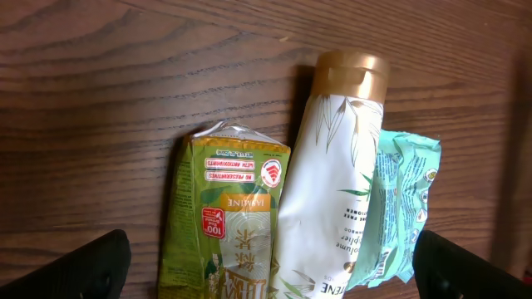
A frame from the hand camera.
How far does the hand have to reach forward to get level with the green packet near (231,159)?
46 mm

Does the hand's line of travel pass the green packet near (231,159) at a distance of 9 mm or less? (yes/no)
no

